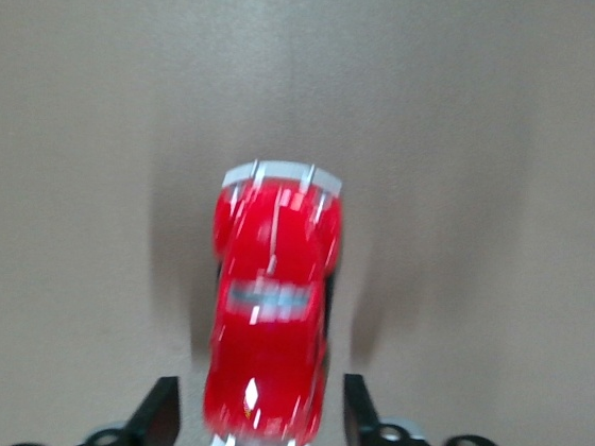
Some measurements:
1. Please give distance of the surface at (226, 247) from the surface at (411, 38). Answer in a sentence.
distance from the surface at (226, 247) to the surface at (411, 38) is roughly 3.9 inches
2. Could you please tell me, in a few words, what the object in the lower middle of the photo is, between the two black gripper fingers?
A red toy car
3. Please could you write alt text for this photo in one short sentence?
A shiny red toy car sits on a plain grey surface between two black gripper fingers.
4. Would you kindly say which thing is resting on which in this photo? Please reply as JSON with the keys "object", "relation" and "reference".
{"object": "red toy car", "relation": "on", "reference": "plain grey surface"}
